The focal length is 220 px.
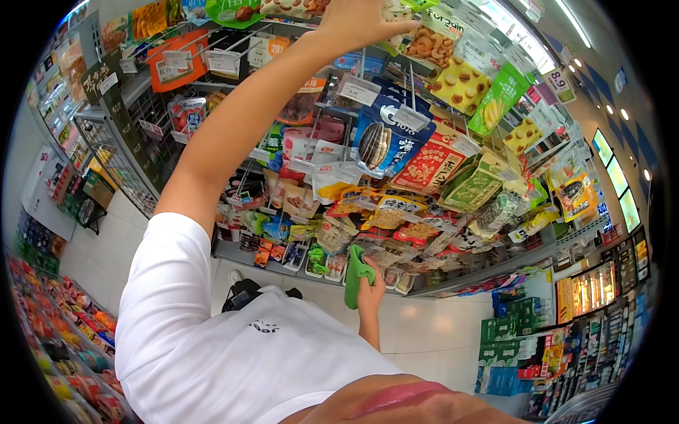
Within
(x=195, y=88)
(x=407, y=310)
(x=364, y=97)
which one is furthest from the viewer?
(x=407, y=310)

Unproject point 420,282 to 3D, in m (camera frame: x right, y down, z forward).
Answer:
(0.684, 0.540, 1.571)

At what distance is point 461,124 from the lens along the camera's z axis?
419 millimetres

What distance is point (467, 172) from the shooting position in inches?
18.71

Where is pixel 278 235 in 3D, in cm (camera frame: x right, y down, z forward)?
(-30.1, 11.5, 114.6)

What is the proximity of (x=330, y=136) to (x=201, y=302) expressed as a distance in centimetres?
56.1

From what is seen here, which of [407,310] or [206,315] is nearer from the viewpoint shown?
[206,315]

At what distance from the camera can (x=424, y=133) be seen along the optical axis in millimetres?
396

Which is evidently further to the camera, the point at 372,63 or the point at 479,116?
the point at 372,63

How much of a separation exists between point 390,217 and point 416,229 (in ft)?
0.40

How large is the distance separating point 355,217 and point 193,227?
714 mm

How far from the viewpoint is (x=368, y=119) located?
0.42 metres

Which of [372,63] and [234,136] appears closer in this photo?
[234,136]

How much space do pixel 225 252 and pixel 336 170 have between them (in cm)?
119.9

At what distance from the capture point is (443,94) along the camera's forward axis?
357 mm

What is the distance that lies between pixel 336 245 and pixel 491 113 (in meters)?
0.87

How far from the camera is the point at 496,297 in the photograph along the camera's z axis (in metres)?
1.75

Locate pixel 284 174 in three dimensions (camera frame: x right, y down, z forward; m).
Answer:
(-0.169, -0.137, 0.727)

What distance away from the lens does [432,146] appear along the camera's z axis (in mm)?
442

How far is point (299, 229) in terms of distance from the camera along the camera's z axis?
1.11 meters

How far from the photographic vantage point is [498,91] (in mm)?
294

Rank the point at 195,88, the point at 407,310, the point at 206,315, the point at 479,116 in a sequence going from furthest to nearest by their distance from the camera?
the point at 407,310 > the point at 195,88 > the point at 479,116 > the point at 206,315

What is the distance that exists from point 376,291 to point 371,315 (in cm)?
5.8
